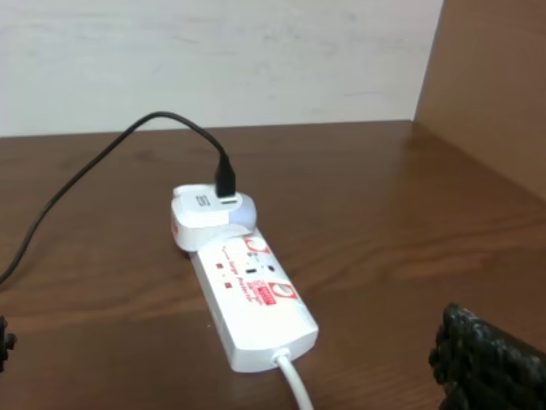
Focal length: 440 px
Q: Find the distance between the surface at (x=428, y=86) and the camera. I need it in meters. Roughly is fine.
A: 0.73 meters
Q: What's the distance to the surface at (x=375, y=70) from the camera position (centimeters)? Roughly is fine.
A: 69 centimeters
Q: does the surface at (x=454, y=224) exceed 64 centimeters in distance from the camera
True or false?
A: False
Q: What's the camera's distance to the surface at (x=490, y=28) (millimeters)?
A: 610 millimeters
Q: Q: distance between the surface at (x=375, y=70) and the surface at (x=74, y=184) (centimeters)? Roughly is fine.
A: 48 centimeters
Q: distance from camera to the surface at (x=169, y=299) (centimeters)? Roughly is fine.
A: 33 centimeters
